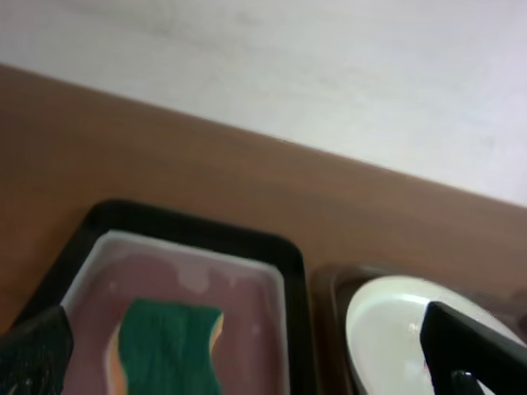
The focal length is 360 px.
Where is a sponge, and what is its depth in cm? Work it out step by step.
Pixel: (166, 334)
Endpoints: (109, 346), (212, 346)
Span in the image = 212 − 109 = 103 px
Real span ≈ 6.5 cm
Depth = focal length × real span ÷ span in the image = 360 × 6.5 ÷ 103 = 22.7 cm
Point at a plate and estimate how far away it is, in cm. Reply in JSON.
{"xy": [391, 301], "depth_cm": 35.7}
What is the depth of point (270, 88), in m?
0.582
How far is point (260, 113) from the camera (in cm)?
60.6
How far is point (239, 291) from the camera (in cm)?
31.8
